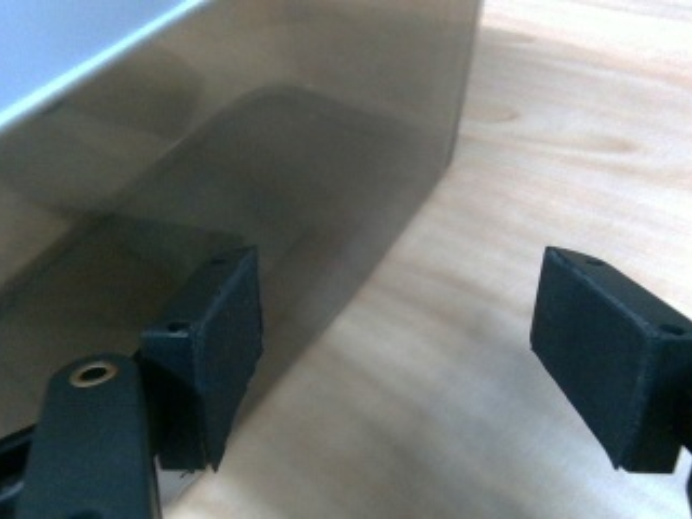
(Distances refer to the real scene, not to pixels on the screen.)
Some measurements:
The distance separating the point at (280, 310) and the point at (336, 370) is roughly 27 mm.
The camera sees the point at (440, 208) at a depth of 188 mm.
From the viewpoint of this photo, the point at (641, 57) is 229 mm away.
